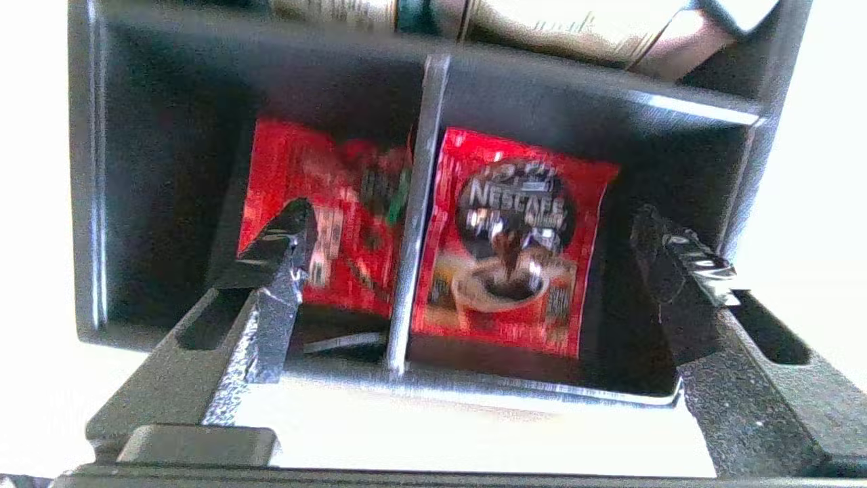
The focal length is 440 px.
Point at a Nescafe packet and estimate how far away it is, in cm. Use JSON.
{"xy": [350, 177], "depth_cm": 15.7}
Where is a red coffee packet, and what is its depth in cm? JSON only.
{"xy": [506, 253], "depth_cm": 15.6}
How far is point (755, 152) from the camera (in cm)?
10.4
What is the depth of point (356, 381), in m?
0.112
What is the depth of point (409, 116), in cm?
13.3
